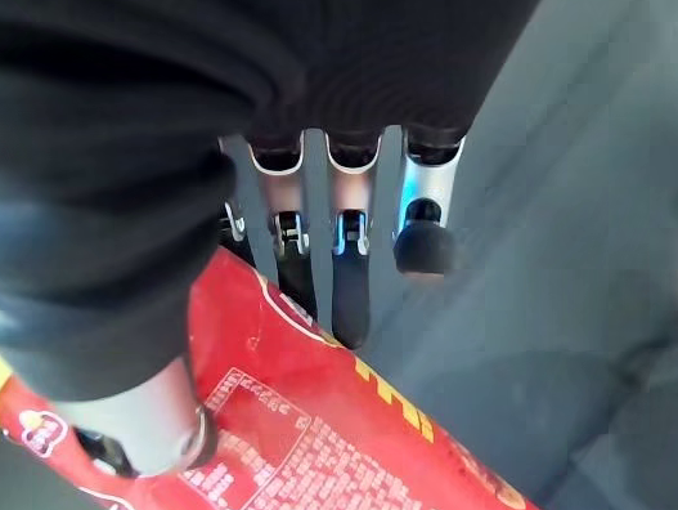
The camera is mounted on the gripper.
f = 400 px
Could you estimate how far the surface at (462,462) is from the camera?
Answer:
12.0 centimeters
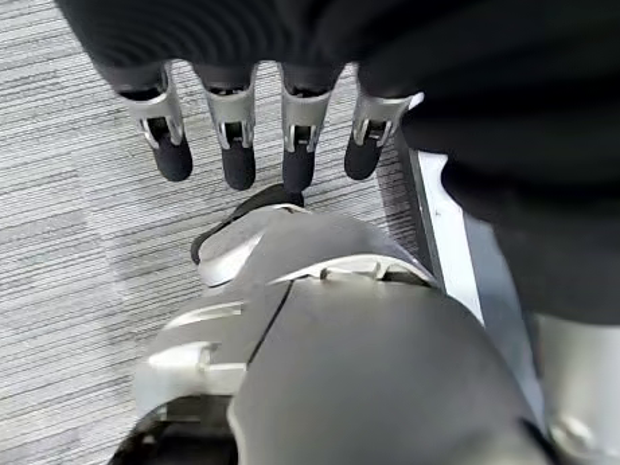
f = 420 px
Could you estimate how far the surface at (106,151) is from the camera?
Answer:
59.6 centimeters
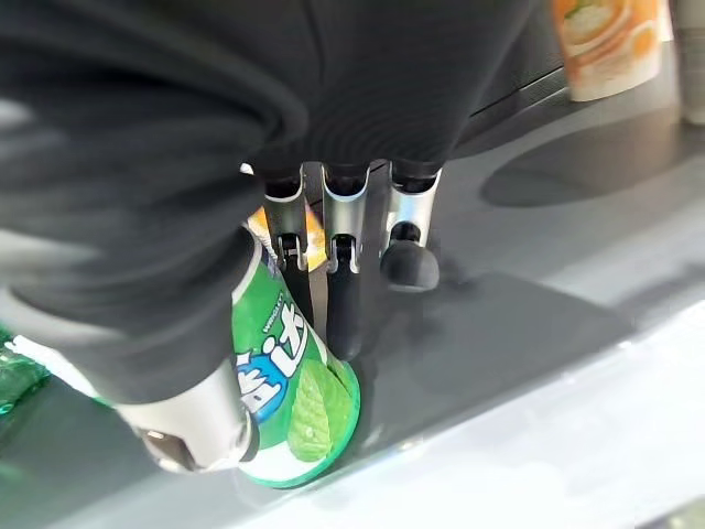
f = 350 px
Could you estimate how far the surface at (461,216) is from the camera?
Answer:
26.4 centimeters
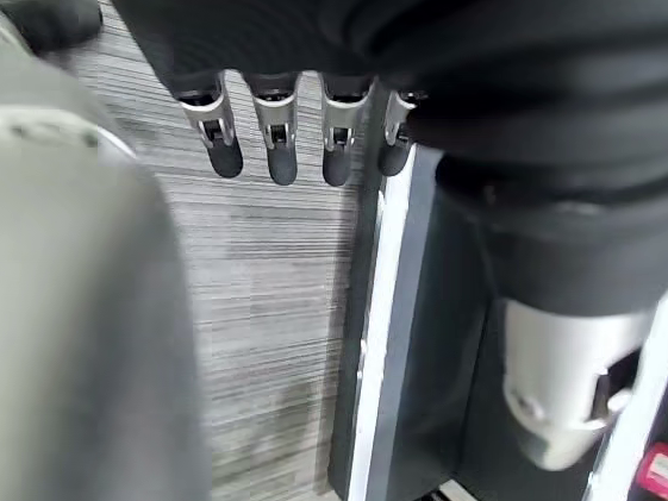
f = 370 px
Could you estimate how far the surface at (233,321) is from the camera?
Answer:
71.7 centimeters
